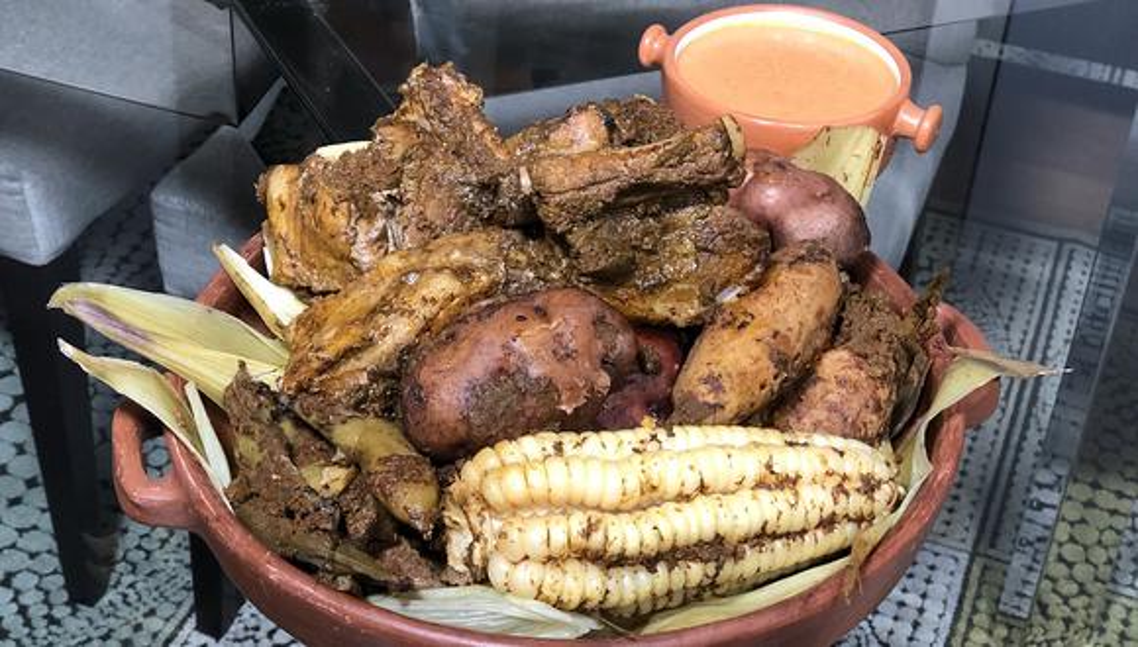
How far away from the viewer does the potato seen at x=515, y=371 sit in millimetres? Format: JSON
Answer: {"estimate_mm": 750}
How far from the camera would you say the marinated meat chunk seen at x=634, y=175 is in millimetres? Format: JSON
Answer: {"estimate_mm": 789}
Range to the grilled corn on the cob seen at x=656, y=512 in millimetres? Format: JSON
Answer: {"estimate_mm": 726}
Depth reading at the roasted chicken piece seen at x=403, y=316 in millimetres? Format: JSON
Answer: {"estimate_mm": 780}
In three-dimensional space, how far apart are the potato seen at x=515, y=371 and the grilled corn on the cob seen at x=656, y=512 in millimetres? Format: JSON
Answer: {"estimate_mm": 75}
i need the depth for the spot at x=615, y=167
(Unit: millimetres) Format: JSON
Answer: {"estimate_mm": 789}
